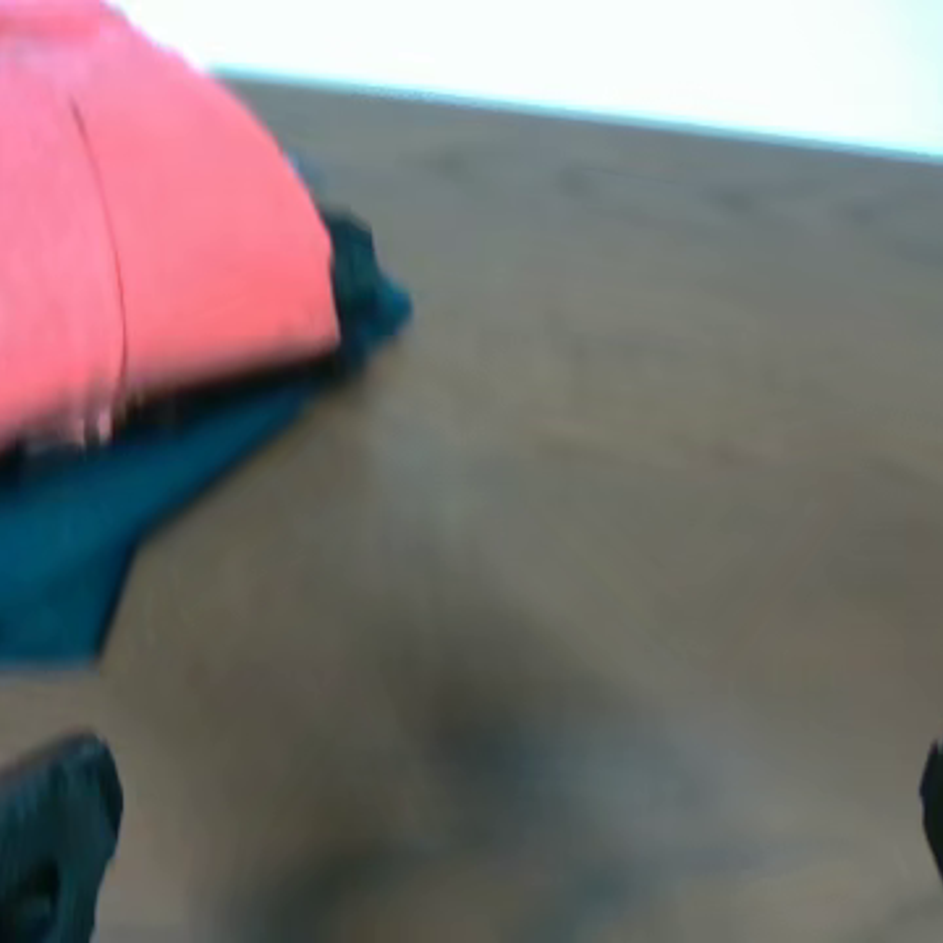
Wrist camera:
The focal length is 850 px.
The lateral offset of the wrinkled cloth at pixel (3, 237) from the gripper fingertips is 15.3 centimetres left.
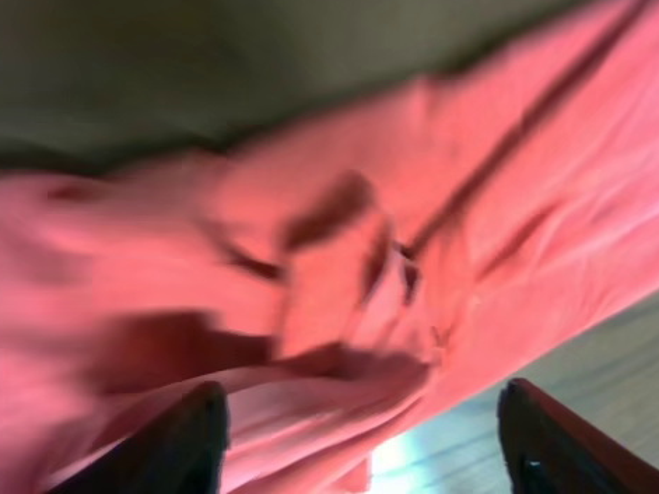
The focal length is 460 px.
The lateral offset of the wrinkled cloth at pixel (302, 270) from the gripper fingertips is 2.7 centimetres left.
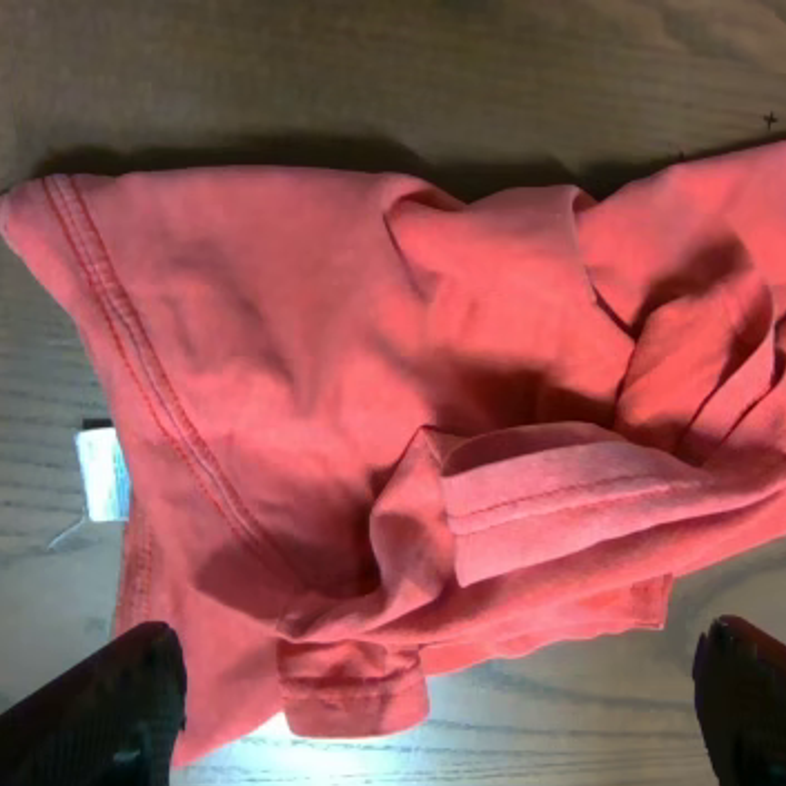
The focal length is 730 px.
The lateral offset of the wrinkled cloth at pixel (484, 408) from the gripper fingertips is 1.4 centimetres right.
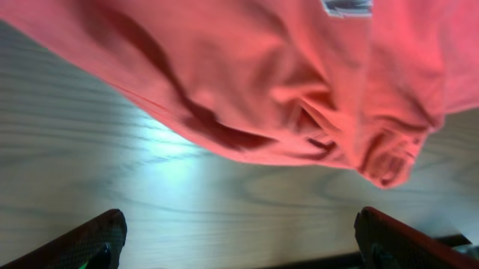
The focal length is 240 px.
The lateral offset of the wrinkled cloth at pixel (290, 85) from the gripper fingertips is 3.6 centimetres right.
